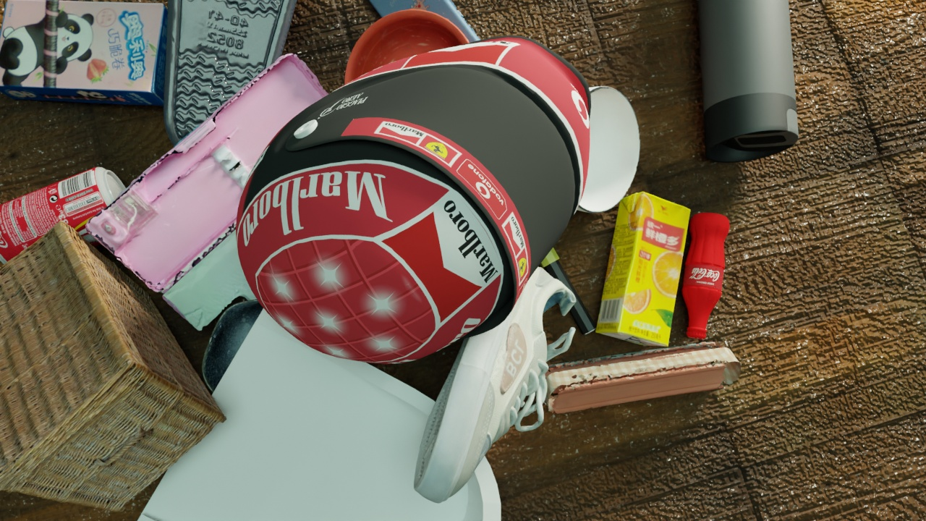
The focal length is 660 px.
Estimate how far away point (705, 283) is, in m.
0.62
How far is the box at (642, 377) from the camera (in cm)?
61.9
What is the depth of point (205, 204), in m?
0.58
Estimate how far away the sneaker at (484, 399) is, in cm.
54.1
